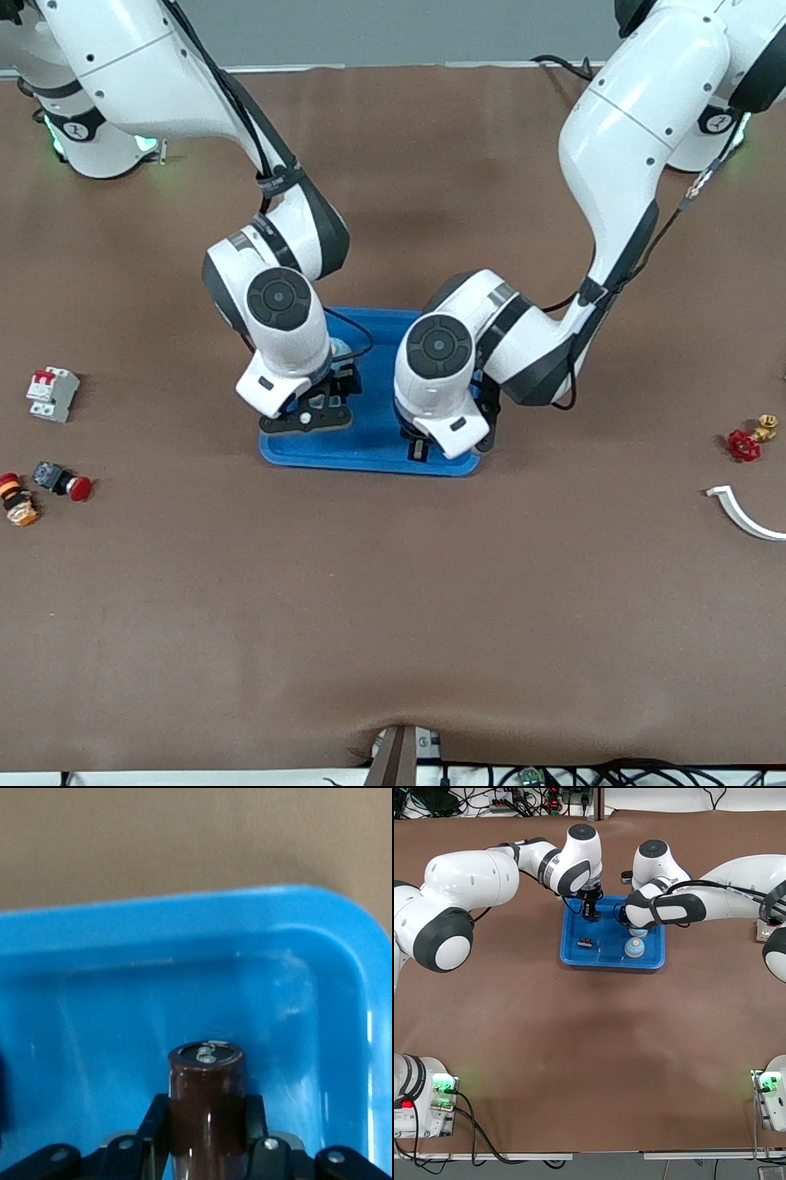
From where the picture was taken, pixel column 187, row 891 is about 149 mm away.
Between pixel column 309, row 1137 and the tray floor seen at column 305, row 1042, the distance is 45 mm.
Taking depth into account, the dark brown capacitor seen at column 206, row 1089 and pixel column 45, row 1086 are 84 mm apart.
Pixel column 374, row 986 and pixel column 187, row 891 sit about 80 mm from each other.
